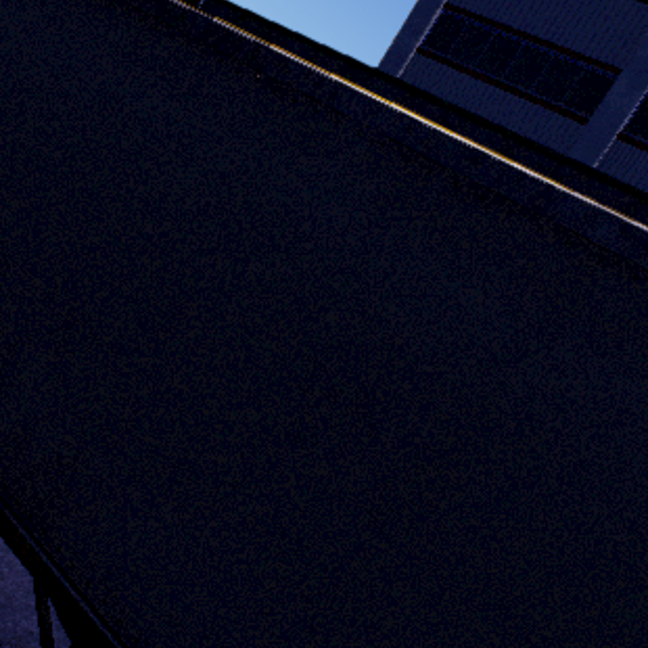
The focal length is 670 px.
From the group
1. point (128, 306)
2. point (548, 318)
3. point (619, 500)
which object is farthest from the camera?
point (128, 306)

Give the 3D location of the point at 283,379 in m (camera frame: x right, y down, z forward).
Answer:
(-0.18, 0.23, 2.82)

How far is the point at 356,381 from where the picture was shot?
8.85 feet

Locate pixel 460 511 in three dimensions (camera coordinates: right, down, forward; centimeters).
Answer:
(49, 68, 249)

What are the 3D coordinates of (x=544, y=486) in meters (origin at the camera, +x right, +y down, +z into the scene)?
(0.75, 0.56, 2.39)

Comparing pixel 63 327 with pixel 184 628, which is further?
pixel 63 327

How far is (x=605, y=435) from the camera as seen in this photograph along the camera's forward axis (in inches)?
92.2

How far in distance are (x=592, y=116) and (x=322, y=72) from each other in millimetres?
22546

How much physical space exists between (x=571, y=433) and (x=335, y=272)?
1076 millimetres

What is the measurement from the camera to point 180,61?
3232 mm

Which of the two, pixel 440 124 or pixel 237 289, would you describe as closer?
pixel 440 124

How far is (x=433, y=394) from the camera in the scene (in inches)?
101

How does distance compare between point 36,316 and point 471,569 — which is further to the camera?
point 36,316

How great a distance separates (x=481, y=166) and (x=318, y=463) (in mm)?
1323

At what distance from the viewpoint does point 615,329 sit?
2368 mm

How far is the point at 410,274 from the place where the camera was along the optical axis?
2663 millimetres

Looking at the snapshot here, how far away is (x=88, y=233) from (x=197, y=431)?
121cm

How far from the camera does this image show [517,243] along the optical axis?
8.28 ft

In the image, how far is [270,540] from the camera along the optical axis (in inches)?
109

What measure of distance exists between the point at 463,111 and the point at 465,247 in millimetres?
538

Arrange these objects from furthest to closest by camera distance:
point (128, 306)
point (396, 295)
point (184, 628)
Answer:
point (128, 306) → point (184, 628) → point (396, 295)

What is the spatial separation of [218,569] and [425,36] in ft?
85.8

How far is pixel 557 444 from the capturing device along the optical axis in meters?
2.40
